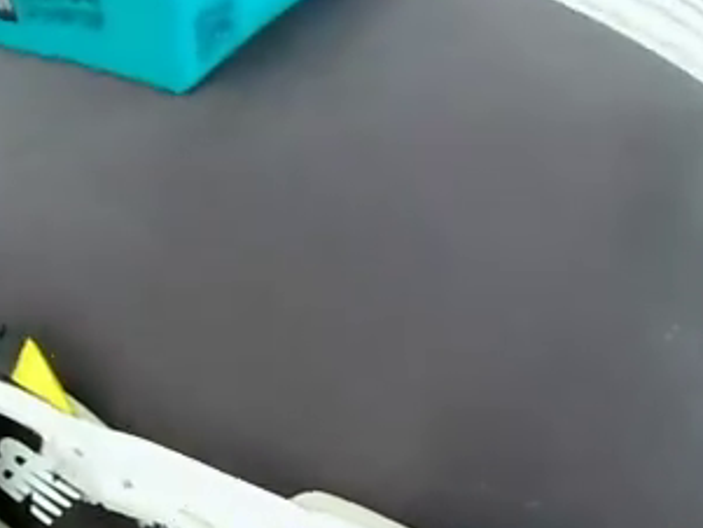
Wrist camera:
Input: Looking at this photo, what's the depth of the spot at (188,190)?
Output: 29.5 cm
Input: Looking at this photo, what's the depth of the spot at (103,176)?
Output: 30.2 cm
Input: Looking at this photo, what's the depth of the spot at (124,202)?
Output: 29.2 cm
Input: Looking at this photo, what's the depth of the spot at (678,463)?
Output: 21.9 cm
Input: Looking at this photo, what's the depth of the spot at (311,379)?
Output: 24.0 cm
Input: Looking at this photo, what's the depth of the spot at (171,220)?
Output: 28.5 cm
